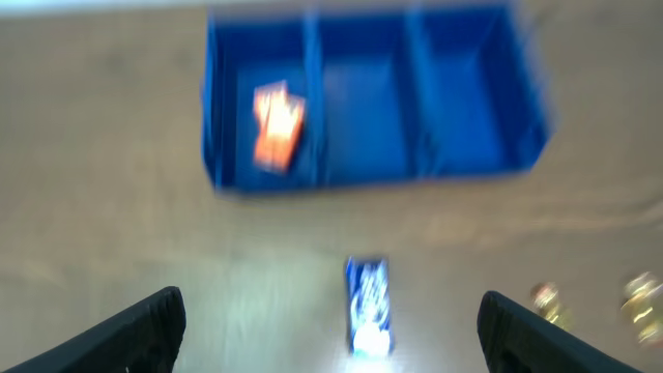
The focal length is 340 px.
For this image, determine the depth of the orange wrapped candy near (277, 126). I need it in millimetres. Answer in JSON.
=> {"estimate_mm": 319}
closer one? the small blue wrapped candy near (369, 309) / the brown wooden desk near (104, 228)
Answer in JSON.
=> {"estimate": "small blue wrapped candy"}
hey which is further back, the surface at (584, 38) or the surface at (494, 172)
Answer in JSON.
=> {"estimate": "surface at (584, 38)"}
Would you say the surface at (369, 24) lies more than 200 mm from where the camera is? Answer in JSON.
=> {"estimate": true}
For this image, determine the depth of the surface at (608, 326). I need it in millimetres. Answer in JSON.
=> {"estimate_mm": 301}
